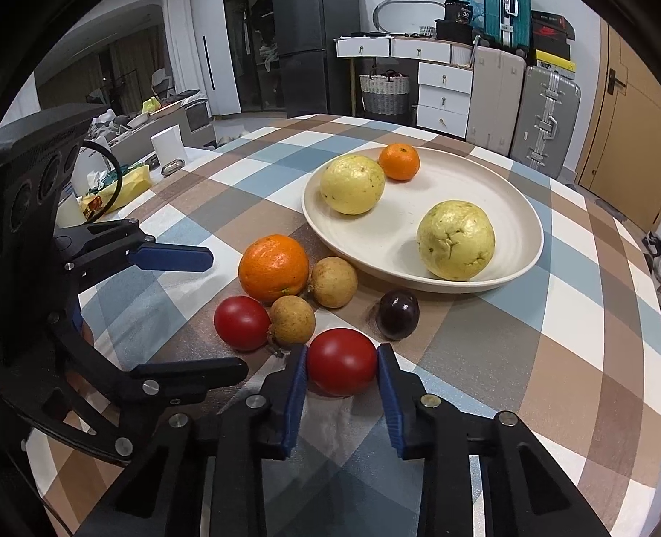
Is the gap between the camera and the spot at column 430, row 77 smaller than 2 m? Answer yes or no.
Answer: yes
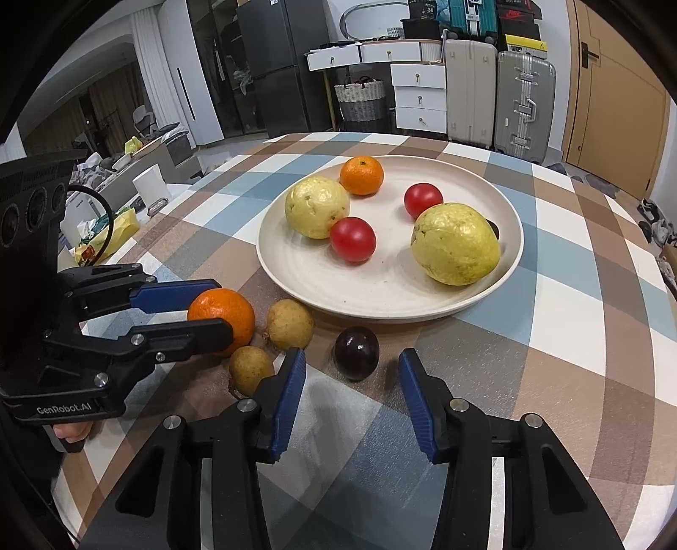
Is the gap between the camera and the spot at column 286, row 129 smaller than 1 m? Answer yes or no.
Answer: no
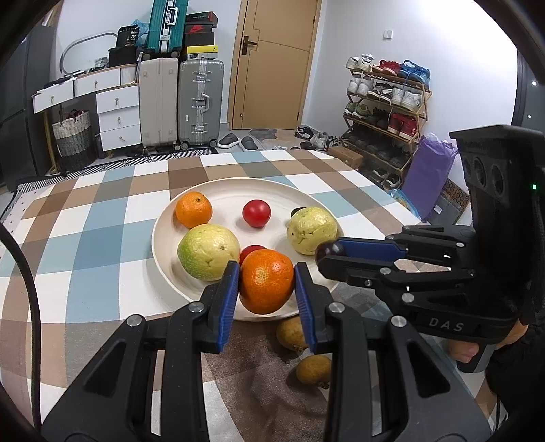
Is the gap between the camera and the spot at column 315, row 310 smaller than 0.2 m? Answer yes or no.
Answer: yes
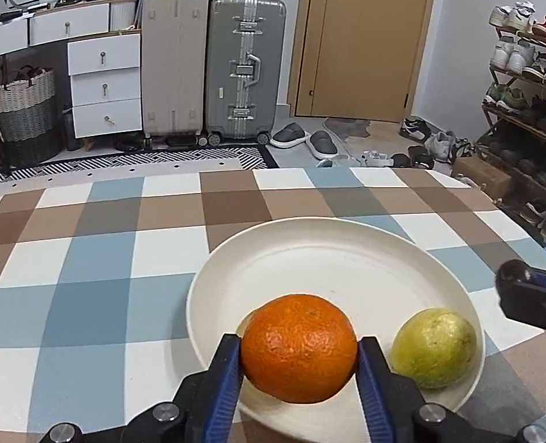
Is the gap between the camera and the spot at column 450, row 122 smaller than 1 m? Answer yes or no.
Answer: no
